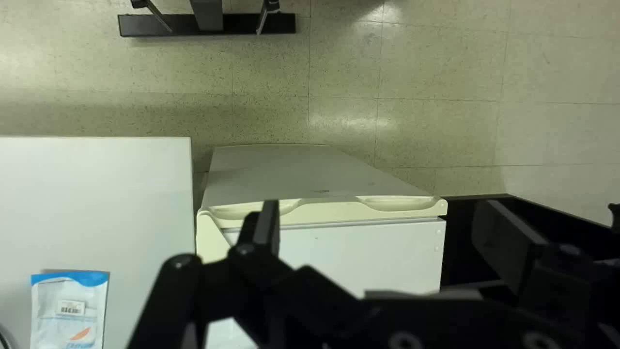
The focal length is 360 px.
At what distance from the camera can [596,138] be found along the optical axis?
1.805 metres

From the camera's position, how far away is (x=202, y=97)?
4.440ft

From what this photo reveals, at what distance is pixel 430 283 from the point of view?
697 mm

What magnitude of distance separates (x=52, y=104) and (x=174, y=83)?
0.418m

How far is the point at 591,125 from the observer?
5.851 ft

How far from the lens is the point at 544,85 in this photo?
5.521 feet

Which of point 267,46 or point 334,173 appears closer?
point 334,173

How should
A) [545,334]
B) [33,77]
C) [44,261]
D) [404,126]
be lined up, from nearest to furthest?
[545,334]
[44,261]
[33,77]
[404,126]

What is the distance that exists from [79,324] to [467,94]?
1.606 metres

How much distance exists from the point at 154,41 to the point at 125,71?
0.152 meters

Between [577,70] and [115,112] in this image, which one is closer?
[115,112]

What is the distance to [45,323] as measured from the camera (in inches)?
25.70

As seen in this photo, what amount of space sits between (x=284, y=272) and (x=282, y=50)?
1.391 metres

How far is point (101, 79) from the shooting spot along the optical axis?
1.269m

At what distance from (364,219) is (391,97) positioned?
3.276 feet

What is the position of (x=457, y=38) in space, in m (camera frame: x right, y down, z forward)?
(0.635, -0.598, 1.541)

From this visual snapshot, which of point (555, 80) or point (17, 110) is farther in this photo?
point (555, 80)

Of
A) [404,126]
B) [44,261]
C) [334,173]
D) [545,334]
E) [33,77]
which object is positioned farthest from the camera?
[404,126]

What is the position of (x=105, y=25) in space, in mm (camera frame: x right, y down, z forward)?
(-719, -525, 1244)

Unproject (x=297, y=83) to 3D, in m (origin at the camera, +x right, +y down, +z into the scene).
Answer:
(-0.053, -0.370, 1.422)

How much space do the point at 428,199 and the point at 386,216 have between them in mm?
91

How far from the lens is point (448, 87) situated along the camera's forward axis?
5.159ft

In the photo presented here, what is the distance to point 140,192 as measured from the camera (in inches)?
25.36
